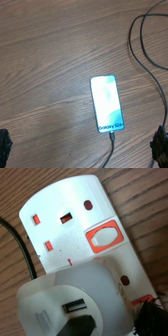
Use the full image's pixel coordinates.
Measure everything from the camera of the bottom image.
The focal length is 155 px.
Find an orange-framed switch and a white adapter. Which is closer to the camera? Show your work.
Orange-framed switch: at (103, 236), depth ≈ 10.1 cm
White adapter: at (72, 296), depth ≈ 7.7 cm
Depths: 7.7 < 10.1
Closer to the camera: white adapter
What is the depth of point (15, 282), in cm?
17.0
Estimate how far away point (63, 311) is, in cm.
8.1
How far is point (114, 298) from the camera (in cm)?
7.3
